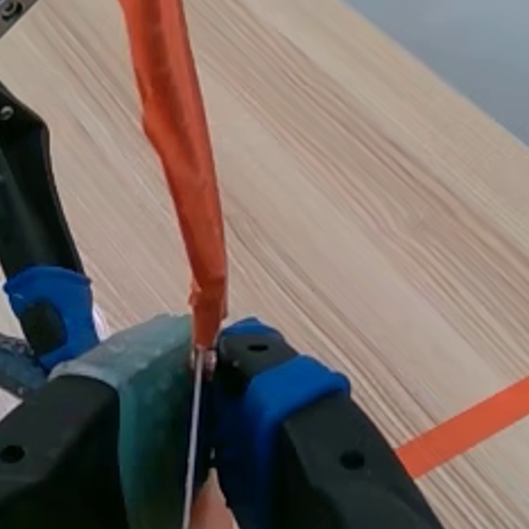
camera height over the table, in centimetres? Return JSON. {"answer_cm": 39.6}
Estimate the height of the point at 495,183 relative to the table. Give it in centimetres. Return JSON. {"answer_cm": 0.0}
